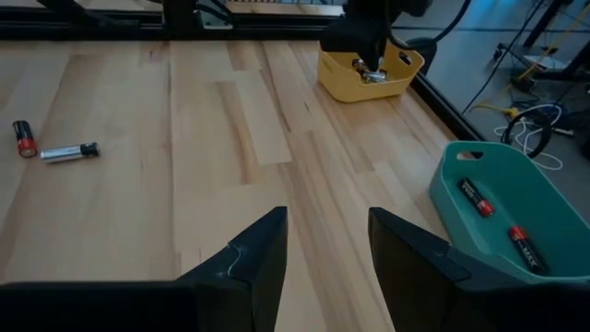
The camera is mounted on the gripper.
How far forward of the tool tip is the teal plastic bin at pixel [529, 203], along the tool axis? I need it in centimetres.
18.8 cm forward.
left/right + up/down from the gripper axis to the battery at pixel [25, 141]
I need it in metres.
It's 0.293 m to the left and 0.027 m down.
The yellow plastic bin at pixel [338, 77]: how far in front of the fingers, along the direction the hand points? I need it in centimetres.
The yellow plastic bin at pixel [338, 77]: 34.7 cm.
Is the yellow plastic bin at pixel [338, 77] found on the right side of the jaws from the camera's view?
yes
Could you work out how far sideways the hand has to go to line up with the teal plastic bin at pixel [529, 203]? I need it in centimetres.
23.7 cm to the right, roughly.
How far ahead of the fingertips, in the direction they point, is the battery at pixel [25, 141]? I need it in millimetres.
Around 201 mm forward.
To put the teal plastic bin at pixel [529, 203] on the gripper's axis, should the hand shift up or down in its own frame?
You'd move down.
